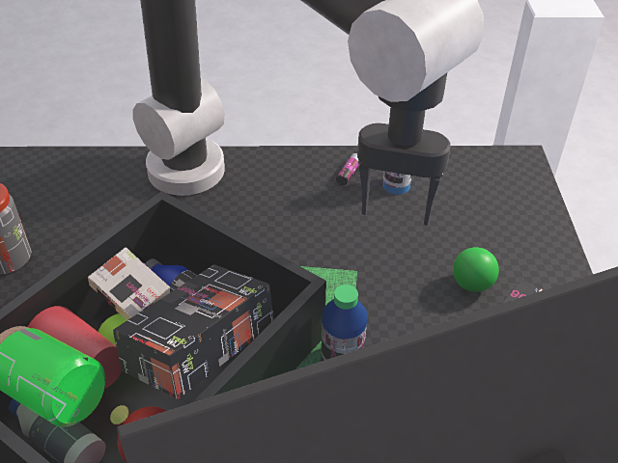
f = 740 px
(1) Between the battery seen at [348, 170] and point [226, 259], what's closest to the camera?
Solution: Weighing the battery seen at [348, 170] against point [226, 259] for camera distance, the nearer is point [226, 259].
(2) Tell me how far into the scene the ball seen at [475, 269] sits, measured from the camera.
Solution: The ball seen at [475, 269] is at a depth of 42.1 inches.
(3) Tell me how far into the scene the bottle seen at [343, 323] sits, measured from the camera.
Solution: The bottle seen at [343, 323] is at a depth of 36.8 inches.
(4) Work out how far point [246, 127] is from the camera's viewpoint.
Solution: The scene depth at point [246, 127] is 99.8 inches.
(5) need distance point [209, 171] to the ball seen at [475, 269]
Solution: Point [209, 171] and the ball seen at [475, 269] are 19.0 inches apart.
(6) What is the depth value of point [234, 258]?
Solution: The distance between the camera and point [234, 258] comes out to 41.3 inches.
